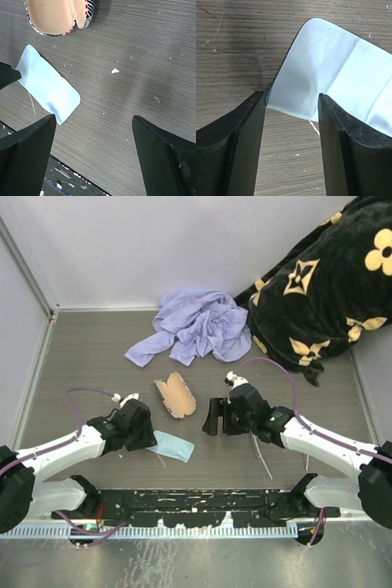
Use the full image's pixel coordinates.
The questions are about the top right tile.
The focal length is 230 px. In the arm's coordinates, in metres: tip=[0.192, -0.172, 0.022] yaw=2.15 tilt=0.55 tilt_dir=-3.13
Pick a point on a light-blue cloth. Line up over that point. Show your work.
Light-blue cloth: pixel (352, 76)
Where the gripper would land: (285, 88)
Error right in the image ≈ 0.052 m
Error up in the image ≈ 0.003 m
Image right, in the arm's axes = (cos(yaw), sin(yaw)) = (cos(2.15), sin(2.15)) = (-0.547, 0.837)
Image up, in the arm's axes = (-sin(yaw), cos(yaw)) = (-0.837, -0.547)
Move = error right * image right + error up * image up = 0.052 * (-0.547, 0.837) + 0.003 * (-0.837, -0.547) = (-0.031, 0.042) m
New position = tip + move = (0.192, -0.172) + (-0.031, 0.042) = (0.161, -0.130) m
Length of the move = sqrt((-0.031)^2 + 0.042^2) = 0.052 m
Lined up already (within 0.02 m)? 0.052 >= 0.02, so no
